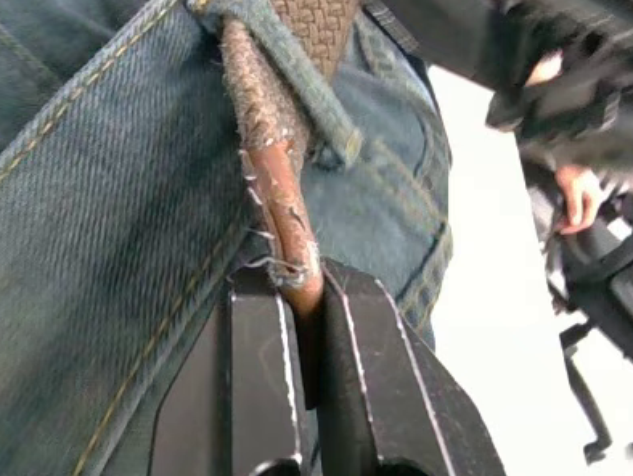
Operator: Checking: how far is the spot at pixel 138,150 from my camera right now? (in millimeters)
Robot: 120
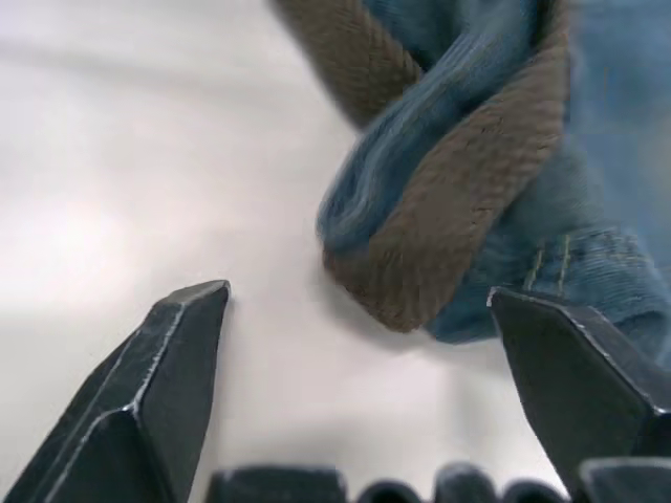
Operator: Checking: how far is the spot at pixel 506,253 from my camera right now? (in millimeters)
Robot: 111
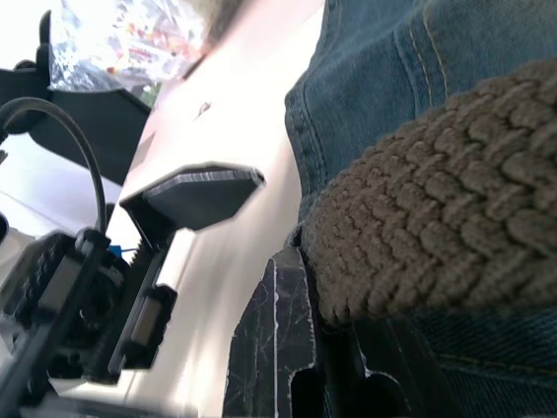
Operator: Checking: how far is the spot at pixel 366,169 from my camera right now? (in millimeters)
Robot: 67
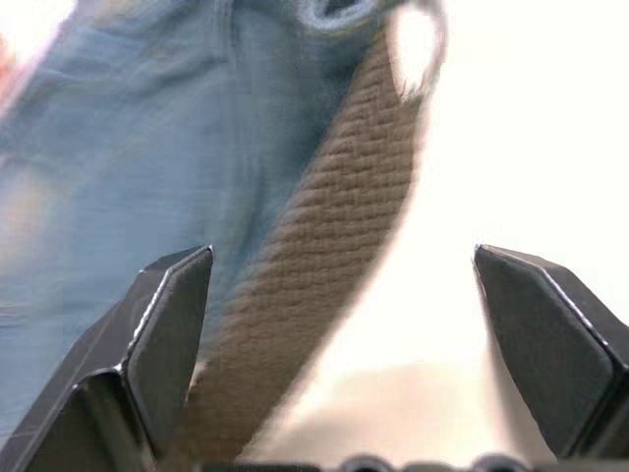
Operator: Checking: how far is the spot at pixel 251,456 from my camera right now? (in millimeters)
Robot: 92
